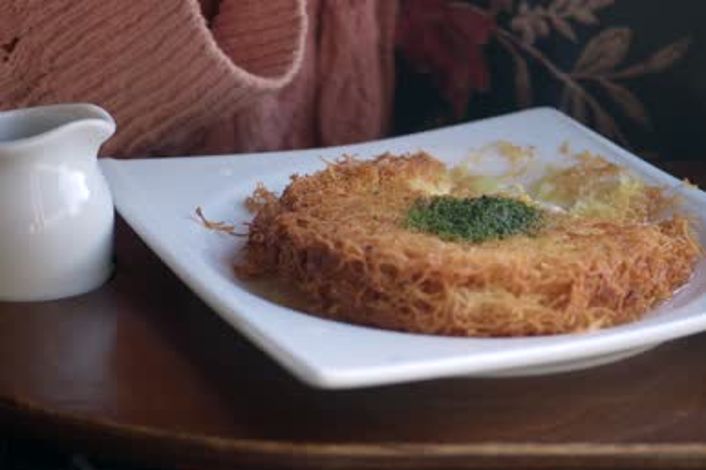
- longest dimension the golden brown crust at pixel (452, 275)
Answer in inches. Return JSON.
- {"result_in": 5.9}
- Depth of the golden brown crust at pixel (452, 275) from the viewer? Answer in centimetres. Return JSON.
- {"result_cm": 63.3}
